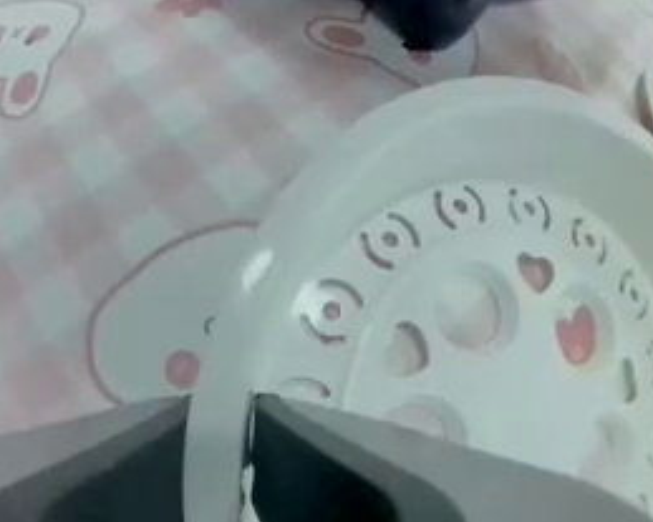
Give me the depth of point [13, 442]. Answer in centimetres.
Roughly 6 centimetres.
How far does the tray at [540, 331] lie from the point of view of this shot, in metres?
Roughly 0.16 metres.
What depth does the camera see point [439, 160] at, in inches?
Roughly 6 inches.
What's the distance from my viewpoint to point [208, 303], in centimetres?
Roughly 13 centimetres.
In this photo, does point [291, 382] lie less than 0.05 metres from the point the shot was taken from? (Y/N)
N.
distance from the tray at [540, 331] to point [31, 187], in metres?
Roughly 0.22 metres.
